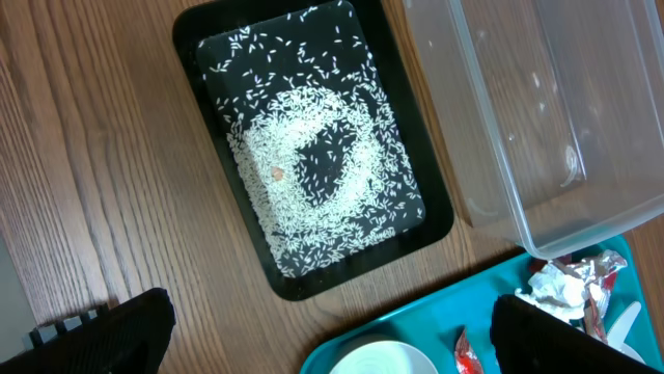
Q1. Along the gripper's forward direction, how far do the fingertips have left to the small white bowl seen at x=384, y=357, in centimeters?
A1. approximately 16.8 centimeters

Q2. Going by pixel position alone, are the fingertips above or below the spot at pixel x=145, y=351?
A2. above

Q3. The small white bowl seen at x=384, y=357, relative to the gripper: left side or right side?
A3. right

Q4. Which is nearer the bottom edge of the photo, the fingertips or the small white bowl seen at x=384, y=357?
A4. the small white bowl seen at x=384, y=357

